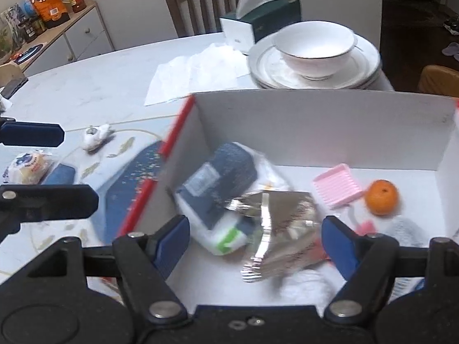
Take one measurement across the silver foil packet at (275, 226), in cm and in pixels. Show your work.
Physical span ≈ 7.5 cm
Edge pixels: (268, 191), (286, 273)
Span in the image = √((286 − 268)² + (273 − 191)²) = 84 px
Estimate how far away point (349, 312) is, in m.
0.055
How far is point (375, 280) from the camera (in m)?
0.067
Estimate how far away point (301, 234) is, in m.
0.255
